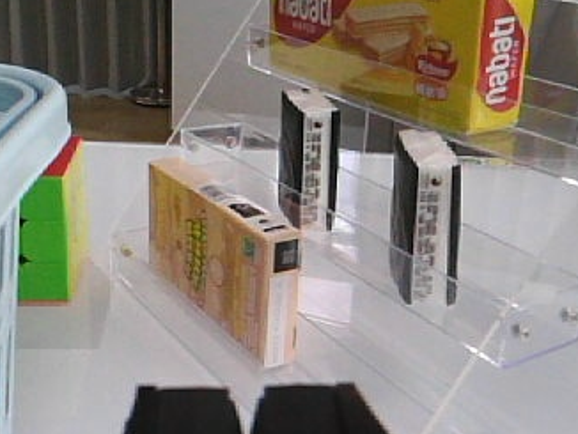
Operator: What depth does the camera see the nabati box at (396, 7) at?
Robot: 49.2 centimetres
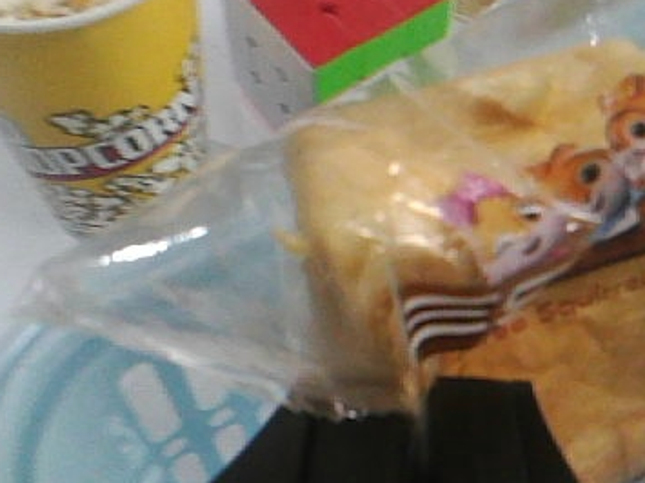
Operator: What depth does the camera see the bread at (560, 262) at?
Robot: 11.5 centimetres
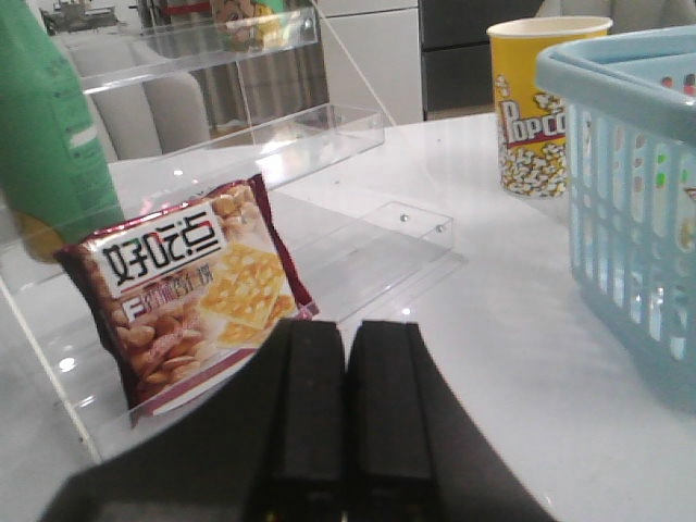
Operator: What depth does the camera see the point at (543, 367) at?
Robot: 36.0 centimetres
